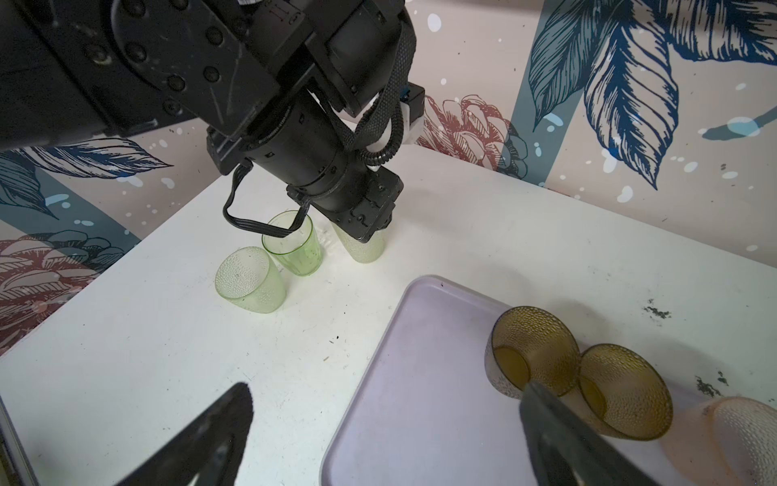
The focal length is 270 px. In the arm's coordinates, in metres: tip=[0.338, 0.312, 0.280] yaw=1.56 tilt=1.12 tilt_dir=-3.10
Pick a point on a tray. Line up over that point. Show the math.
Tray: at (430, 427)
Going straight down, the gripper lands at: (411, 438)
Offset right in the image ≈ 0.022 m
Offset up in the image ≈ 0.009 m
Image right, in the arm's axes = (cos(yaw), sin(yaw)) = (cos(1.56), sin(1.56)) = (0.011, 1.000)
Image up, in the arm's axes = (-sin(yaw), cos(yaw)) = (-1.000, 0.011)
Move = offset right * image right + offset up * image up = 0.022 * (0.011, 1.000) + 0.009 * (-1.000, 0.011) = (-0.009, 0.022) m
Goal = tip + move = (0.338, 0.312) + (-0.009, 0.022) = (0.329, 0.334) m
Length of the move = sqrt((-0.009)^2 + 0.022^2) = 0.024 m
Lined up before the move (within 0.02 m)? 0.024 >= 0.02, so no
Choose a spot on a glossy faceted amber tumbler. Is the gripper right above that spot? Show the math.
Glossy faceted amber tumbler: at (532, 350)
Going straight down, the gripper lands at: (411, 438)
Offset right in the image ≈ 0.143 m
Offset up in the image ≈ 0.075 m
Image right, in the arm's axes = (cos(yaw), sin(yaw)) = (cos(1.56), sin(1.56)) = (0.011, 1.000)
Image up, in the arm's axes = (-sin(yaw), cos(yaw)) = (-1.000, 0.011)
Move = offset right * image right + offset up * image up = 0.143 * (0.011, 1.000) + 0.075 * (-1.000, 0.011) = (-0.073, 0.144) m
Goal = tip + move = (0.338, 0.312) + (-0.073, 0.144) = (0.265, 0.456) m
Length of the move = sqrt((-0.073)^2 + 0.144^2) = 0.161 m
Lined up (within 0.02 m)? 0.161 >= 0.02, so no
